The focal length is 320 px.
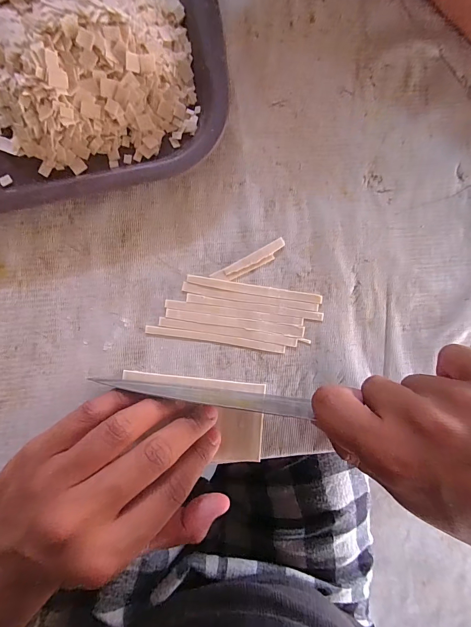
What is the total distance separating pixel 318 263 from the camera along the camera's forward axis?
9.26 inches

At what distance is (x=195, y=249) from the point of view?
22.7 centimetres

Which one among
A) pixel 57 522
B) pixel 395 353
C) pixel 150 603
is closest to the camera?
pixel 57 522

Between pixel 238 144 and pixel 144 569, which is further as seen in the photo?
pixel 144 569

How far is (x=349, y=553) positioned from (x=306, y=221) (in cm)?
38.1

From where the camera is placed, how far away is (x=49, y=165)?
21.1 centimetres

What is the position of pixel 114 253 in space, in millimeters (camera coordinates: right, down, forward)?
(-84, -42, 221)

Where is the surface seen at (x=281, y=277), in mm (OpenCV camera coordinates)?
(33, -26, 233)

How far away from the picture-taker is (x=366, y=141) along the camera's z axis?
24.1 cm

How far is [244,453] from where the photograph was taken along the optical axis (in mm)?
224

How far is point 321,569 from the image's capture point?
0.37 m

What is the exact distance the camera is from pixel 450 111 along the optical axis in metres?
0.25

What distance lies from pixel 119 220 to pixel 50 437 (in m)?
0.14

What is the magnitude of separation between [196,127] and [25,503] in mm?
250

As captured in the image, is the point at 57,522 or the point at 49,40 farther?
the point at 49,40

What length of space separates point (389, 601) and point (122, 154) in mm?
1573

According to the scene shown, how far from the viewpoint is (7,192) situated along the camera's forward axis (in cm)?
21.0

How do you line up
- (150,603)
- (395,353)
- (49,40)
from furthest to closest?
(150,603)
(395,353)
(49,40)

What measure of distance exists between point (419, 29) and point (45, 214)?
310 mm

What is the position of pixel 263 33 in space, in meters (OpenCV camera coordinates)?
(0.020, -0.206, 0.235)

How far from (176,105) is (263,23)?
0.10 meters

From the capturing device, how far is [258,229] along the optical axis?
0.759 feet
